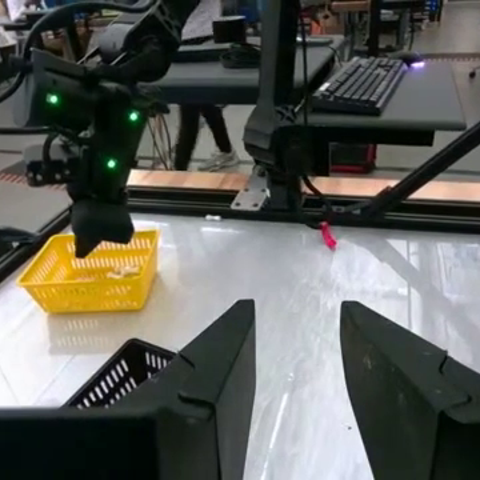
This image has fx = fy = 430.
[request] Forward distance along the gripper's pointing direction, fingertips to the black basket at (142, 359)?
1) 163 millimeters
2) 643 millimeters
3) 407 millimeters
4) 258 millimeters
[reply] 4
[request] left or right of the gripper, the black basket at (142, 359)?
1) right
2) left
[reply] 2
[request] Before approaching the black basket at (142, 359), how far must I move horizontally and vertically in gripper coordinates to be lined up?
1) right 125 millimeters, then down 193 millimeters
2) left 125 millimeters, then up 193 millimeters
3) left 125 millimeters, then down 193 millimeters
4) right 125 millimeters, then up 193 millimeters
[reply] 3
